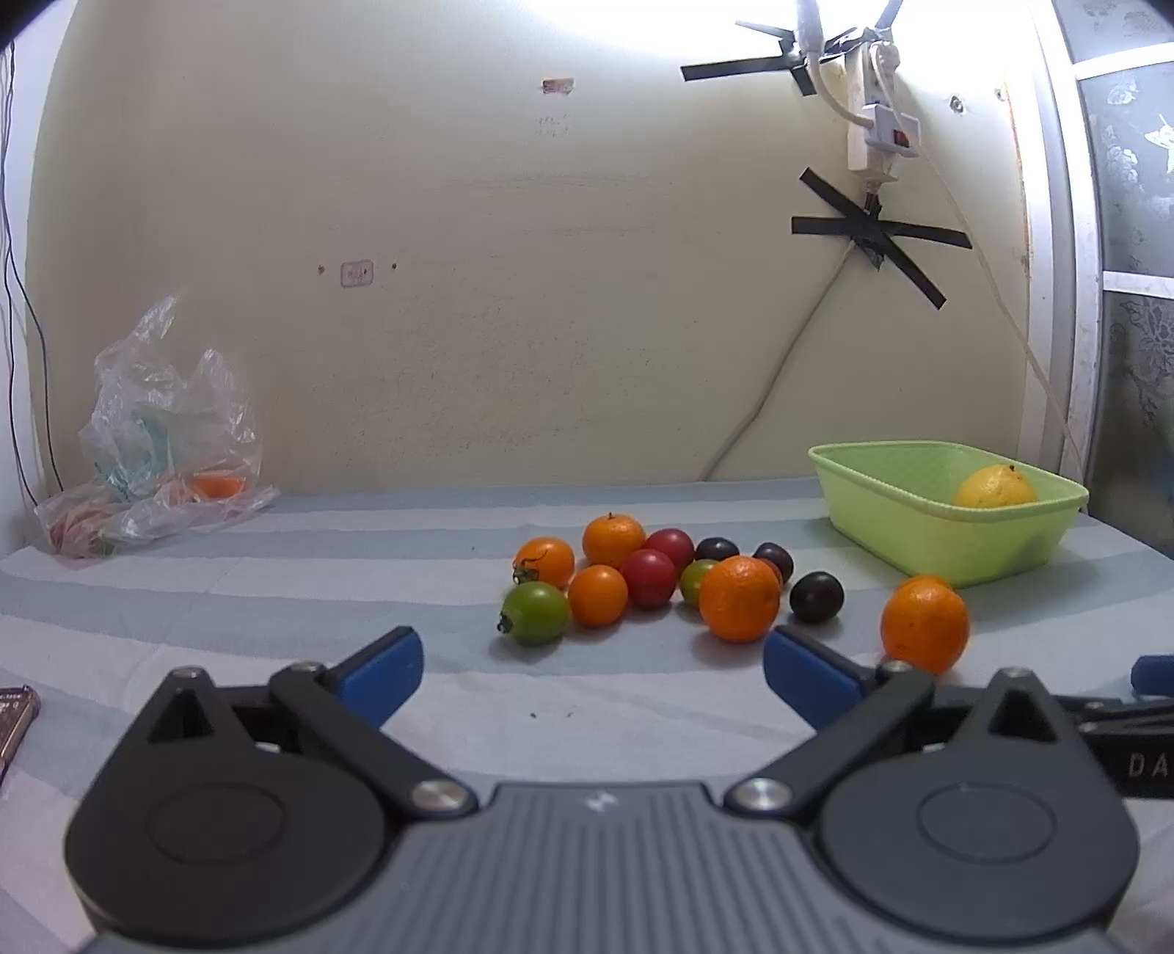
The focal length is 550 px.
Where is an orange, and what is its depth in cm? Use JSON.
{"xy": [738, 599], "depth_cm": 23.1}
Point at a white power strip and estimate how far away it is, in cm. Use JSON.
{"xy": [877, 113], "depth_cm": 35.0}
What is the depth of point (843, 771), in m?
0.06
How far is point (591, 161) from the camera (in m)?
0.43
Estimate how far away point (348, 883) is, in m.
0.04
